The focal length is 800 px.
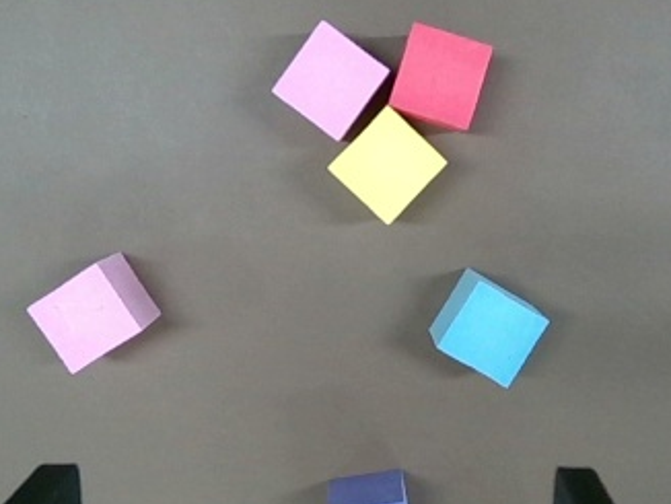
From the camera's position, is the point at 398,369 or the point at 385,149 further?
the point at 398,369

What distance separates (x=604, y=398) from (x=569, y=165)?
0.192 metres

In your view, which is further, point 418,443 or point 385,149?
point 418,443

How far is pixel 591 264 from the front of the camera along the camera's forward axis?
63.2 cm

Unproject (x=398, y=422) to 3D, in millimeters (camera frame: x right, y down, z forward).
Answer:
(51, 138, 652)

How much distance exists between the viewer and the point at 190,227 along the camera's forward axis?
25.05 inches

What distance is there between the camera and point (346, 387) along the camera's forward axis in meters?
0.650

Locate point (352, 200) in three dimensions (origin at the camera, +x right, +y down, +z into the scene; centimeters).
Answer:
(1.4, -4.1, 63.0)

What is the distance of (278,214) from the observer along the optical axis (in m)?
0.633

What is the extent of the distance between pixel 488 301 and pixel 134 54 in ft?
1.083

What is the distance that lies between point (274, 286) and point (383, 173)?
0.139 metres

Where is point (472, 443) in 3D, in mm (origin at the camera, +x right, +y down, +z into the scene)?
(112, 155, 653)

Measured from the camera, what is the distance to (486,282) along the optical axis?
23.10 inches

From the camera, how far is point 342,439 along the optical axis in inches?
25.80

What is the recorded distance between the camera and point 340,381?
2.130ft

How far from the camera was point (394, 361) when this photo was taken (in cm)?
64.6

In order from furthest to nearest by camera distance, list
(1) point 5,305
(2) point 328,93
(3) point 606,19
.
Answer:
(1) point 5,305, (3) point 606,19, (2) point 328,93

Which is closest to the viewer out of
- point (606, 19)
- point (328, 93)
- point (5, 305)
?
point (328, 93)

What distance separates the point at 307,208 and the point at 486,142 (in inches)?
5.92

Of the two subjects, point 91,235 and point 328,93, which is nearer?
point 328,93

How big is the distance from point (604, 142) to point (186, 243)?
0.340 metres

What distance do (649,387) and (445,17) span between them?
0.341 m

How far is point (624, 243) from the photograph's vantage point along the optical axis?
24.79 inches
